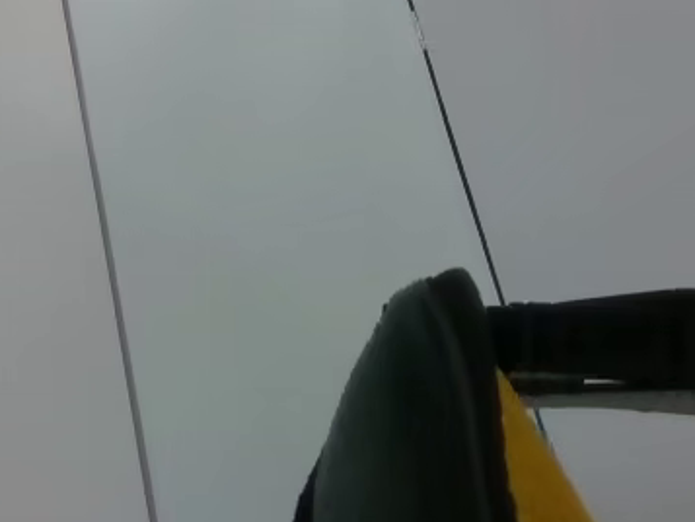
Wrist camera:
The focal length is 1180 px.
Given pixel (242,330) and pixel (520,135), the farther one from the lens is pixel (520,135).
Along the camera's viewing axis, pixel (30,433) is 0.602 m out.
Pixel (351,287) and pixel (28,133) differ in depth, and the closer of them is pixel (28,133).
From the lens, pixel (115,30) is about 0.796 m away.
Pixel (271,308) appears at a camera distance of 0.778 m.
